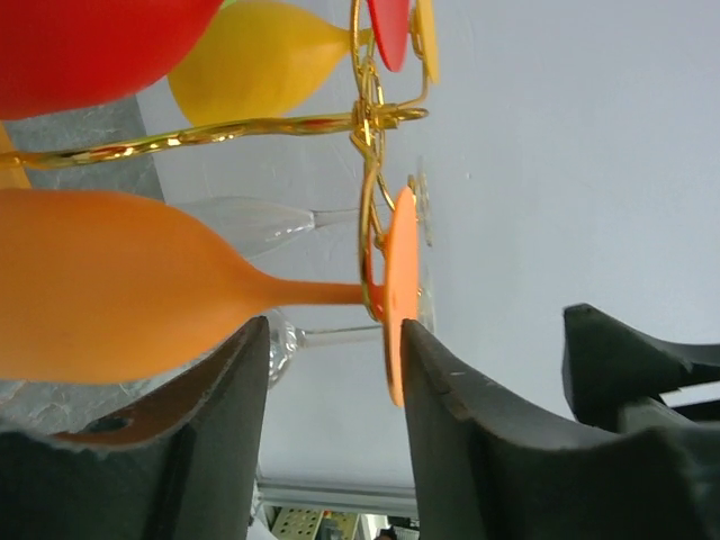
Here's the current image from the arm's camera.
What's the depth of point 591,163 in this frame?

Approx. 52.8 centimeters

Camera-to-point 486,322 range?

Approx. 62.2 centimeters

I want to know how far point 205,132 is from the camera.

Approx. 27.7 centimeters

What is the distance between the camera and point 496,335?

Approx. 62.5 centimeters

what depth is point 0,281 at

Approx. 16.8 centimeters

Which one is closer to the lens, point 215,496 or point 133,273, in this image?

Point 215,496

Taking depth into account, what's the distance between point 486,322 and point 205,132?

Approx. 44.9 centimeters

